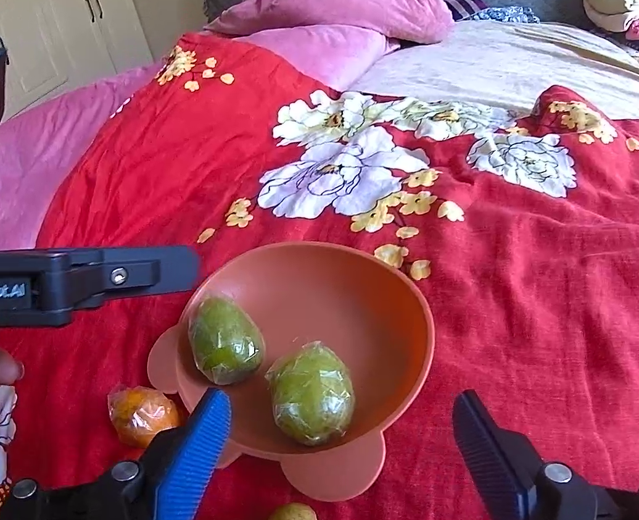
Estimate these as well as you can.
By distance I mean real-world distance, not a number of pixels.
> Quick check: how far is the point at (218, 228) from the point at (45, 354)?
approximately 0.199 m
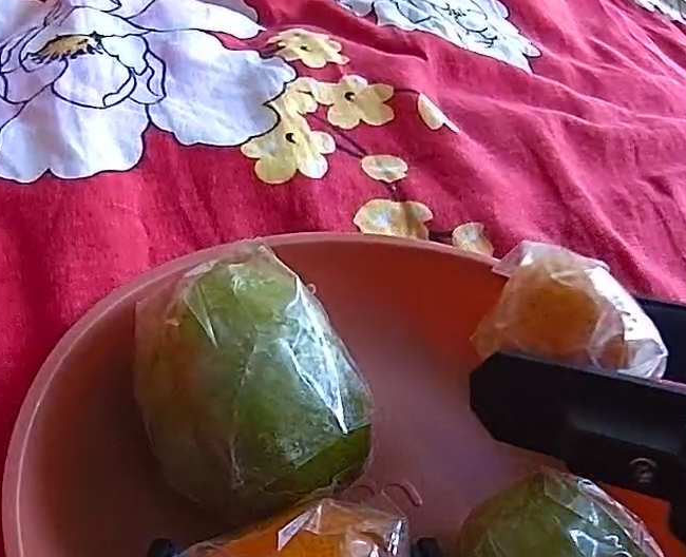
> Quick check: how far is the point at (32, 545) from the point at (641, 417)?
approximately 0.107 m
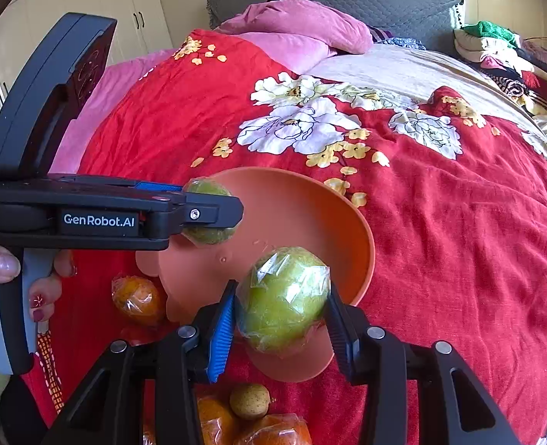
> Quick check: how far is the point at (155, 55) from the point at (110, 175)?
approximately 0.280 m
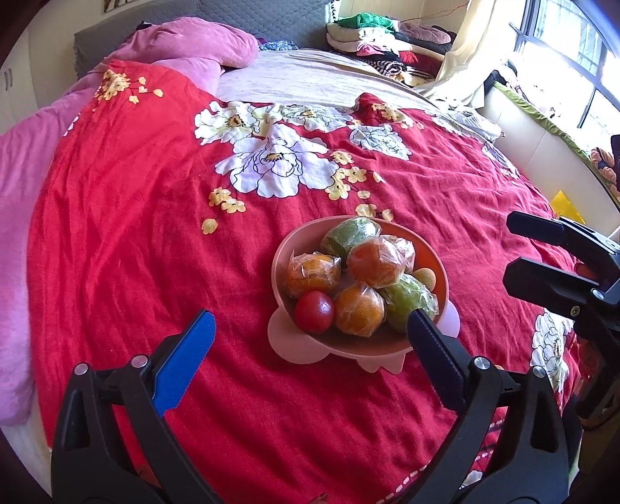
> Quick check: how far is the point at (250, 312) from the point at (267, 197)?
approximately 0.122 m
